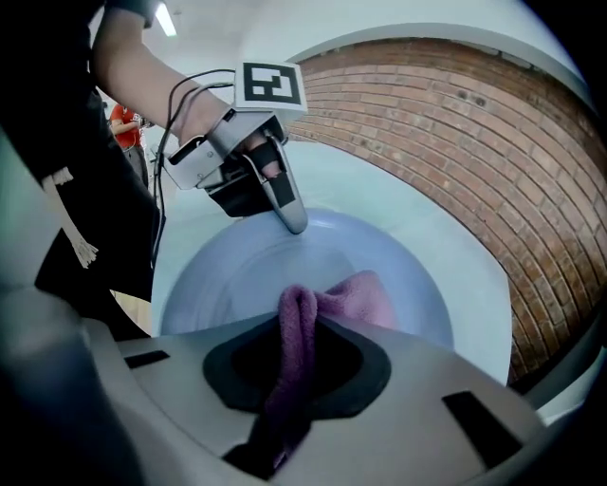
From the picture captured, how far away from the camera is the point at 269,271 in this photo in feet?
0.481

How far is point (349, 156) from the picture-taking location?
669 mm

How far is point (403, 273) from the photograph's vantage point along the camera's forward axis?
0.150m

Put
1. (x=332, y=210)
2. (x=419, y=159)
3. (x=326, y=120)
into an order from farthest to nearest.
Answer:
1. (x=326, y=120)
2. (x=419, y=159)
3. (x=332, y=210)

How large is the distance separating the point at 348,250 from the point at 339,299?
0.276 feet

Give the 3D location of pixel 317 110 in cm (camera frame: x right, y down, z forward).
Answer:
(9.9, -95.4, 82.8)

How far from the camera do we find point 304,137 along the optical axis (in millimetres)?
1041

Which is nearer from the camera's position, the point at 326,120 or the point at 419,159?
the point at 419,159

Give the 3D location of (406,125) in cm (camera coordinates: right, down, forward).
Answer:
(43.5, -49.1, 42.9)

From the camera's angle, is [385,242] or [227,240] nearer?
[227,240]

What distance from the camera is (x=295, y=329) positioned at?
0.267ft

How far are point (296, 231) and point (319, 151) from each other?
64.3 centimetres

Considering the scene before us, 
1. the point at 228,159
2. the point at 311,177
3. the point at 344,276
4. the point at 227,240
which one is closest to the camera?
the point at 228,159

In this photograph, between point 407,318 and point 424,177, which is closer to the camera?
point 407,318

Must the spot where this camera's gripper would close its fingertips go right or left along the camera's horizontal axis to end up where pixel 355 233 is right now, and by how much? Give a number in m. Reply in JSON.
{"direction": "right", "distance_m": 0.074}

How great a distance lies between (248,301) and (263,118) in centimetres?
15.7

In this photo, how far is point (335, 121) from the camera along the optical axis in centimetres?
73.8

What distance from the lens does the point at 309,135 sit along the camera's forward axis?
0.986 metres

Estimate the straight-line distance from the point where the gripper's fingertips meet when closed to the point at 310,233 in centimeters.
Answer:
9.9

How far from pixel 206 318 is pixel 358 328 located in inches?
4.76

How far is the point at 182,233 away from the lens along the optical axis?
166 millimetres

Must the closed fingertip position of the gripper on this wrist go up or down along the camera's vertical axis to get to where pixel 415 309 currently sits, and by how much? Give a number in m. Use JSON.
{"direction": "down", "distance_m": 0.023}

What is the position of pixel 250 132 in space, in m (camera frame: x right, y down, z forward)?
(-0.041, -0.084, 0.091)

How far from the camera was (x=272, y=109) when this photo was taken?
0.289 ft

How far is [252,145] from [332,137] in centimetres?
95.0

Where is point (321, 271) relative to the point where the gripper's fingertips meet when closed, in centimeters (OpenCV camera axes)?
(2.7, -2.0, 4.9)

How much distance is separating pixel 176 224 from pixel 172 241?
1.46 inches
